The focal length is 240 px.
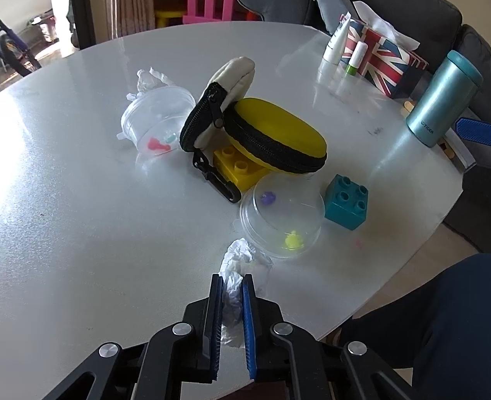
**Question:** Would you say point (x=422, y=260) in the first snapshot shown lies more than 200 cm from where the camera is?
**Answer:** no

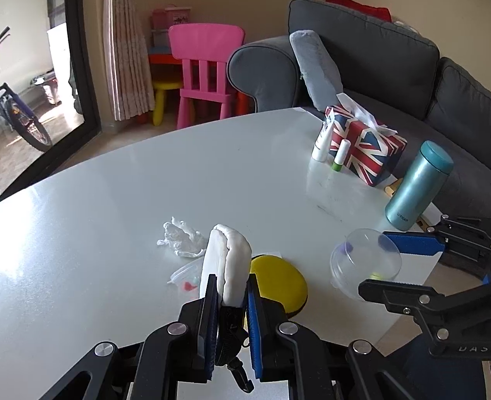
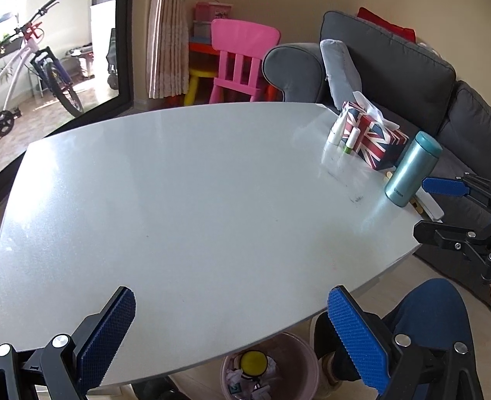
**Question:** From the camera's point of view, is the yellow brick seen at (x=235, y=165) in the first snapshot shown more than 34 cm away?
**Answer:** no

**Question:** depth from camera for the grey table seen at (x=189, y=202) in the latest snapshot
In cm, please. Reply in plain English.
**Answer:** The grey table seen at (x=189, y=202) in the latest snapshot sits 34.1 cm from the camera.

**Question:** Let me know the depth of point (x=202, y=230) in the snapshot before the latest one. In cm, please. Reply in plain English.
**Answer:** The distance between the camera and point (x=202, y=230) in the snapshot before the latest one comes out to 31.9 cm.

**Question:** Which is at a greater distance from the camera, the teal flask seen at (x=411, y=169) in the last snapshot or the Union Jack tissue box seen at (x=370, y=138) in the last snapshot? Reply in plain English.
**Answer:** Ranking the teal flask seen at (x=411, y=169) in the last snapshot and the Union Jack tissue box seen at (x=370, y=138) in the last snapshot by depth, the farther comes out as the Union Jack tissue box.

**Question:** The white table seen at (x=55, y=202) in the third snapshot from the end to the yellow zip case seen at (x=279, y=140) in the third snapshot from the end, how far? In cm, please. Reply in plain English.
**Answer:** The straight-line distance between the white table seen at (x=55, y=202) in the third snapshot from the end and the yellow zip case seen at (x=279, y=140) in the third snapshot from the end is 17.6 cm.

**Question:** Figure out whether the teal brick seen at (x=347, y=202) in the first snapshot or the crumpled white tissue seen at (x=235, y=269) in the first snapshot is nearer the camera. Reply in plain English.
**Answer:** In the depth comparison of the crumpled white tissue seen at (x=235, y=269) in the first snapshot and the teal brick seen at (x=347, y=202) in the first snapshot, the closer one is the crumpled white tissue.

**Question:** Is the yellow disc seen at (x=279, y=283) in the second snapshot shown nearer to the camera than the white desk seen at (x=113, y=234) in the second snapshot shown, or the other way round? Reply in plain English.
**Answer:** Between the white desk seen at (x=113, y=234) in the second snapshot shown and the yellow disc seen at (x=279, y=283) in the second snapshot shown, the one closer to the camera is the yellow disc.

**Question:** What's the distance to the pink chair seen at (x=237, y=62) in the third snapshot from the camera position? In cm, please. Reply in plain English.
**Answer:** The depth at the pink chair seen at (x=237, y=62) in the third snapshot is 111.4 cm.

